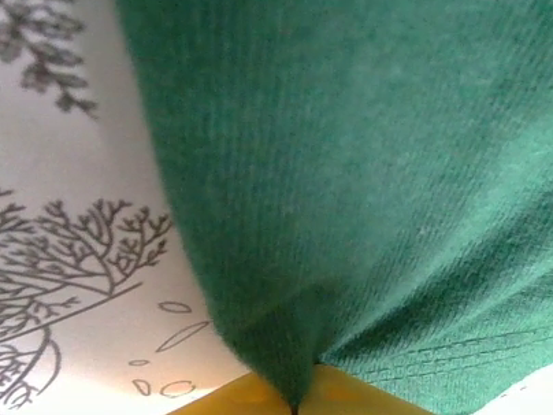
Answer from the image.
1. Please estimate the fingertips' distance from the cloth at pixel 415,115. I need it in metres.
0.059m
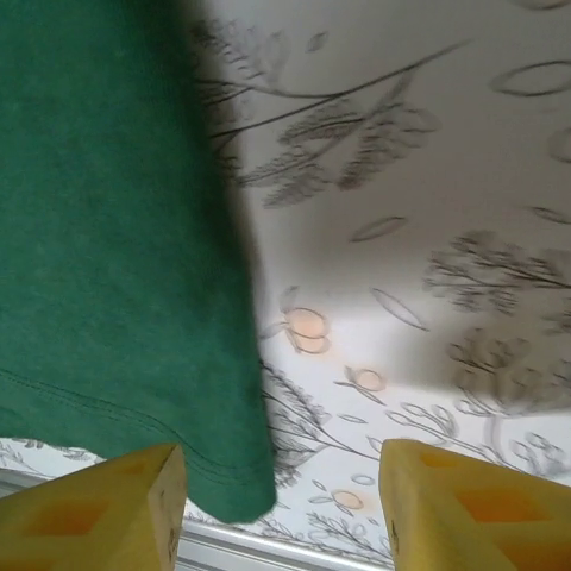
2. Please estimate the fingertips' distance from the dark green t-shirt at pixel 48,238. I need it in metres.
0.076m
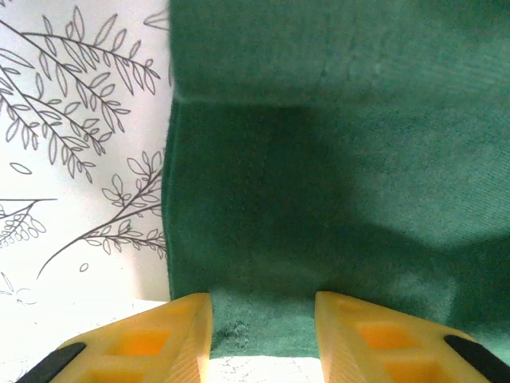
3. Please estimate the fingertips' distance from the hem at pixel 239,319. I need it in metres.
0.012m
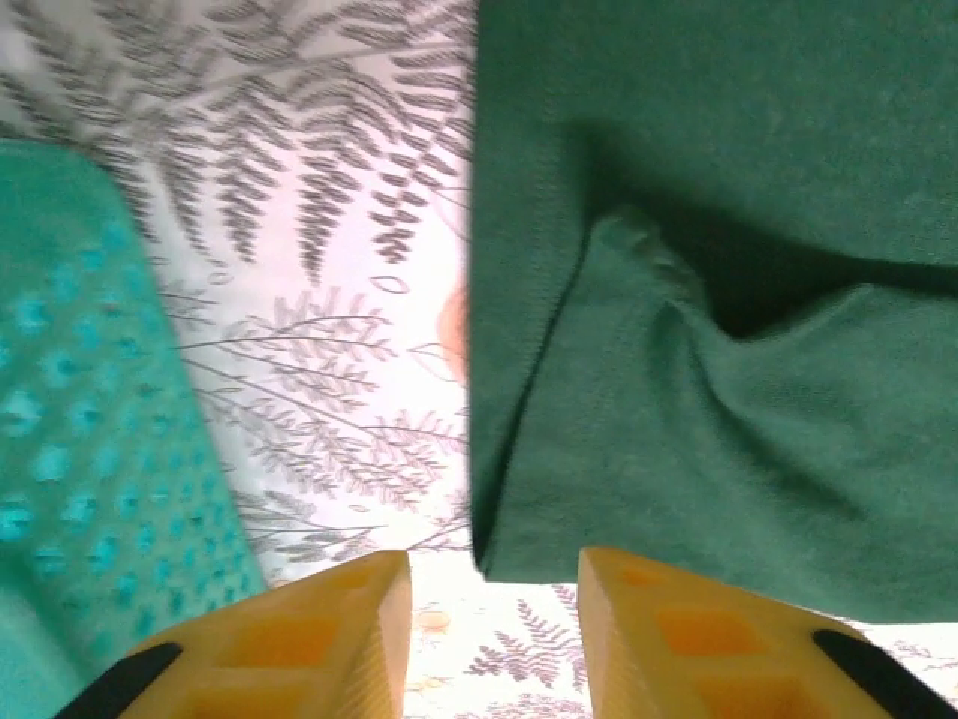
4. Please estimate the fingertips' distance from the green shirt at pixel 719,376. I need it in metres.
0.096m
